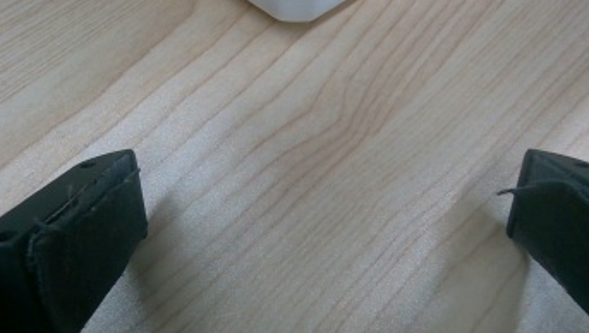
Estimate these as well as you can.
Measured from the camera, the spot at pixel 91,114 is 11.2 cm away.
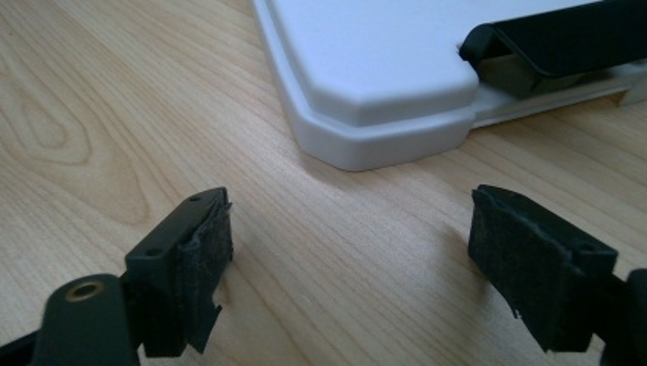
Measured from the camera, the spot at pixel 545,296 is 6.4 cm away.
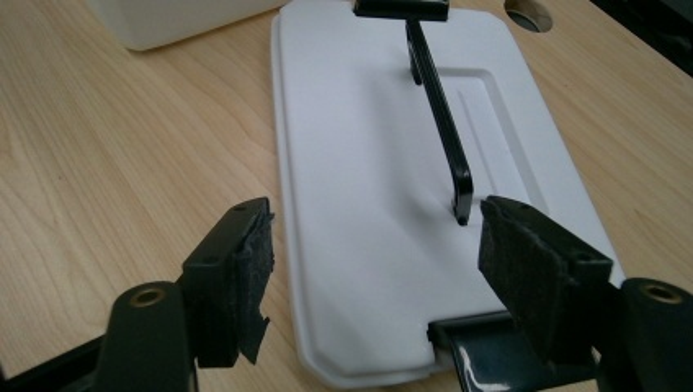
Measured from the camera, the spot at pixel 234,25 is 24.9 cm away.
